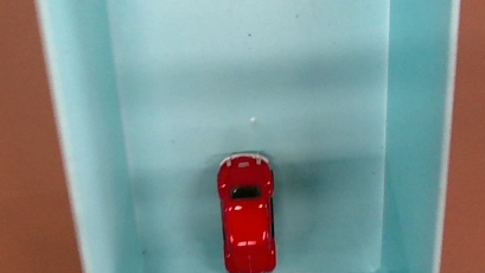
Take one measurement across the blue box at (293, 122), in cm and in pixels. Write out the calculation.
Actual span ≈ 24.1 cm
Edge pixels: (59, 134), (450, 114)
Span in pixels = √((450 − 59)² + (134 − 114)²) = 392 px
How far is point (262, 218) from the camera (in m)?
0.362
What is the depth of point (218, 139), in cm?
38.7
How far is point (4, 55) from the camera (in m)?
0.365
